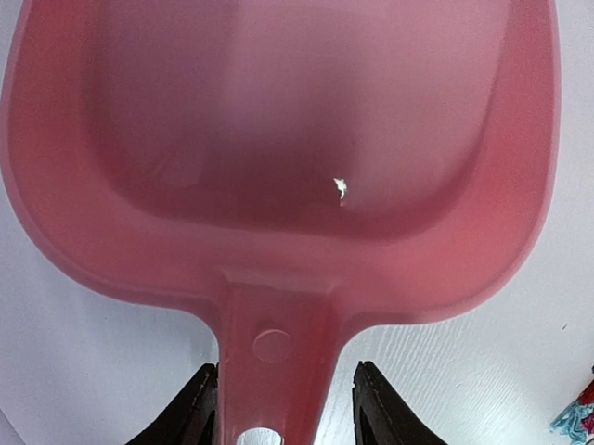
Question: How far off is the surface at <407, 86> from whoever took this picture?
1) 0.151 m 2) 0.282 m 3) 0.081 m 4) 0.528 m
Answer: 3)

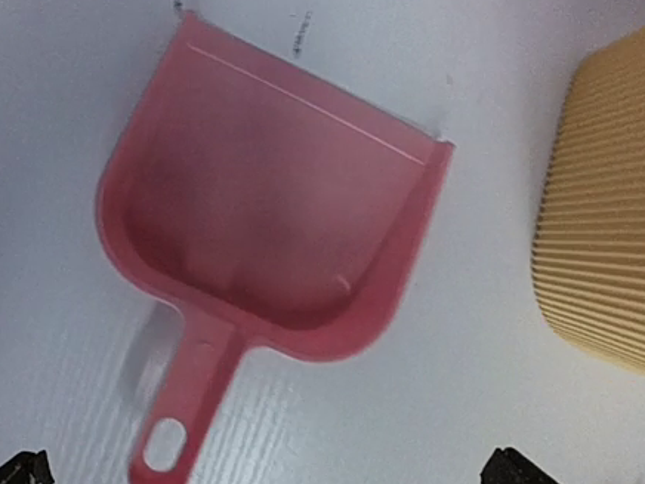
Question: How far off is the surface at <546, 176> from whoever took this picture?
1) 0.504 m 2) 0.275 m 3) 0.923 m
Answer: 2)

